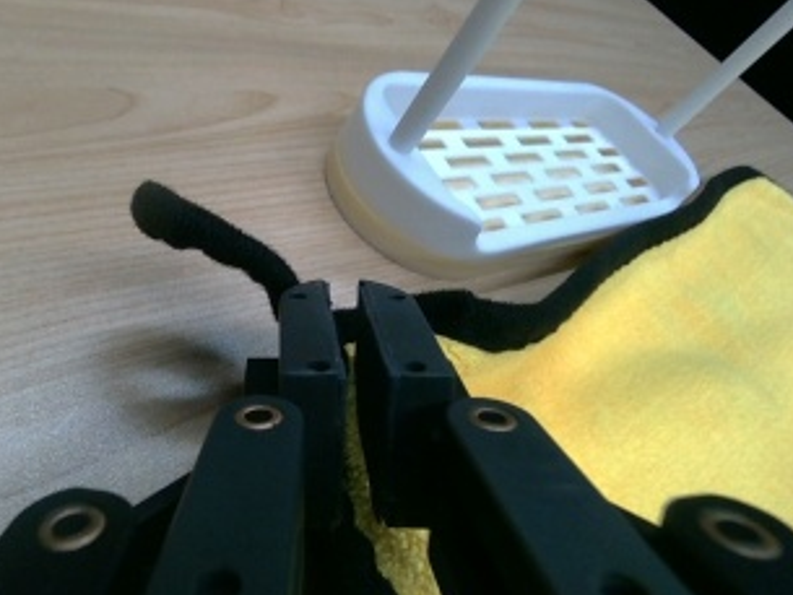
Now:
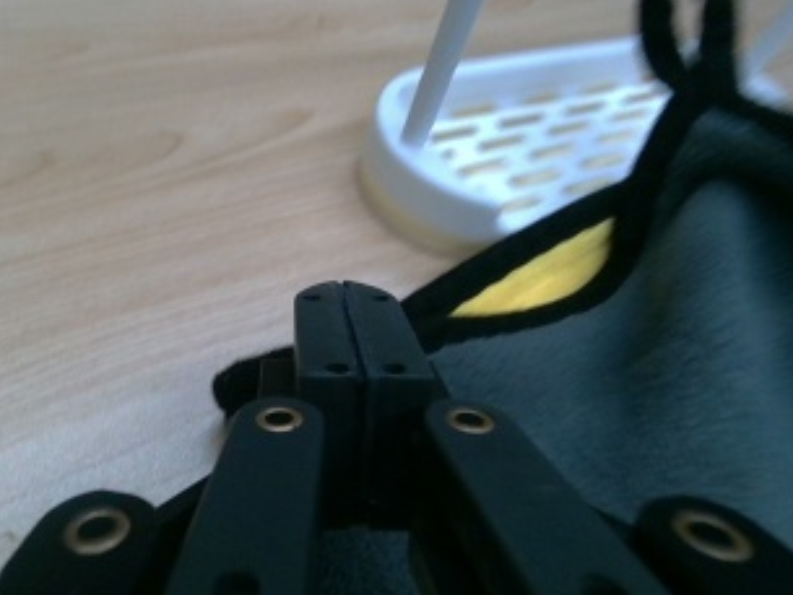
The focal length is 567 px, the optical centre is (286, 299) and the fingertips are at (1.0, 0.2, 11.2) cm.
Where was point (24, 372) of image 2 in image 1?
out of view
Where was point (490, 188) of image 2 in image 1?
[469, 205]
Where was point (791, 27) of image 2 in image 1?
[708, 97]
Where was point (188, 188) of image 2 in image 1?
[143, 158]
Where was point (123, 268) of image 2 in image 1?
[66, 243]
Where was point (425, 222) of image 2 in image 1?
[401, 231]
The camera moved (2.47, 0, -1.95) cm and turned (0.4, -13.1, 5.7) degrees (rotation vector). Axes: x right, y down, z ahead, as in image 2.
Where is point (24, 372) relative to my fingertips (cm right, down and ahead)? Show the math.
In image 1: out of view, so can't triangulate
Depth by eye ≈ 13.6 cm
Right of the camera = (x - centre x) × depth / focal length = (24 - 286) × 13.6 / 567 = -6.3 cm
Down from the camera = (y - centre y) × depth / focal length = (372 - 299) × 13.6 / 567 = 1.8 cm
Offset = (right, down, depth) - fingertips = (-6.3, 1.8, 13.6) - (1.0, 0.2, 11.2) = (-7.3, 1.6, 2.4) cm
Between the fingers? no
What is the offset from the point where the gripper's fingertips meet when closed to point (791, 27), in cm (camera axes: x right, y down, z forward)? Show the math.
In image 1: (708, 97)
Lens distortion: small
With the camera's turn undone = (708, 97) rotated by (-0.4, 13.1, -5.7) degrees = (923, -3)
Parallax in x = 923 - 791 = 132 px
Pixels from centre = 923 - 286 = 637 px
Depth = (focal length × move right - pixels from centre × move ahead) / parallax = (567 × 2.47 - 637 × (-1.95)) / 132 = (1400.49 - (-1242.15)) / 132 = 2642.64 / 132 = 20.0 cm
Right of the camera ≈ 18.0 cm
Down from the camera ≈ -9.7 cm
Offset = (right, down, depth) - fingertips = (18.0, -9.7, 20.0) - (1.0, 0.2, 11.2) = (17.0, -9.9, 8.8) cm
Between the fingers? no
